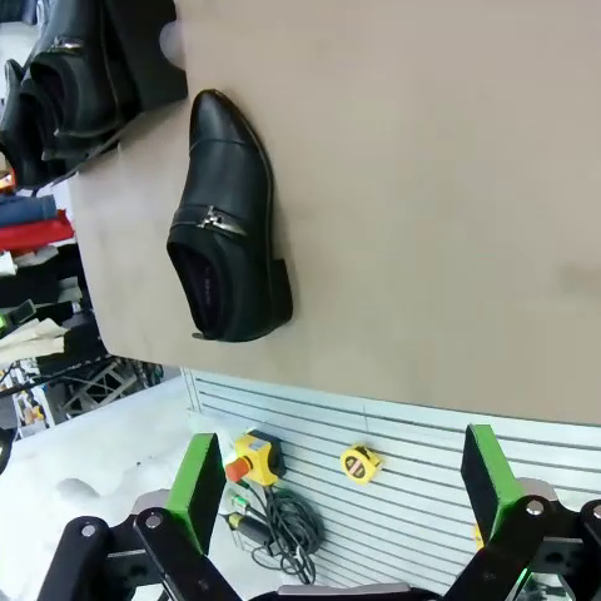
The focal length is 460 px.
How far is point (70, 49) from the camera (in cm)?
40.4
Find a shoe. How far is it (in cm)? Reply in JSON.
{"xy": [233, 282], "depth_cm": 43.0}
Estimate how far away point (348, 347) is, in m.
0.451
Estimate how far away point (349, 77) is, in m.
0.363
